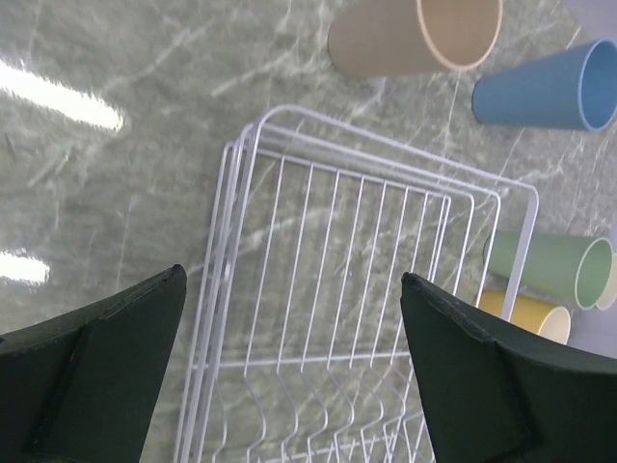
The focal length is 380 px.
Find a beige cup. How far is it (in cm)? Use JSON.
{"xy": [380, 38], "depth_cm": 28.6}
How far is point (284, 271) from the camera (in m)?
0.375
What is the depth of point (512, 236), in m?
0.498
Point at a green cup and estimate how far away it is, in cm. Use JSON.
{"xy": [566, 267], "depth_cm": 43.5}
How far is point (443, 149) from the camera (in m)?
0.455
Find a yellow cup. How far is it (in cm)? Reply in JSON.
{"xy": [547, 320], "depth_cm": 47.9}
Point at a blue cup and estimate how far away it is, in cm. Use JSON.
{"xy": [566, 89], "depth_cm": 36.2}
